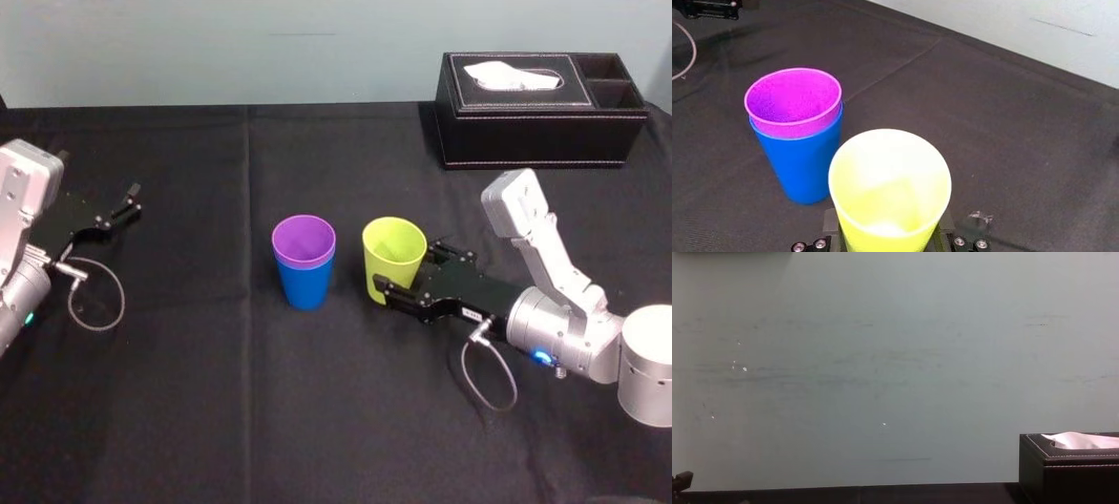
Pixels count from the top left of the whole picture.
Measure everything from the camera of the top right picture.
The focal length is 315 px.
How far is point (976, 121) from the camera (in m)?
0.334
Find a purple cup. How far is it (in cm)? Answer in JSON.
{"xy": [794, 98], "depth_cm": 24.1}
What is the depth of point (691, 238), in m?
0.232
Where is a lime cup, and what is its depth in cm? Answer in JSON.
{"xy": [888, 198], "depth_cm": 18.6}
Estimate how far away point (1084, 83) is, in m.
0.387
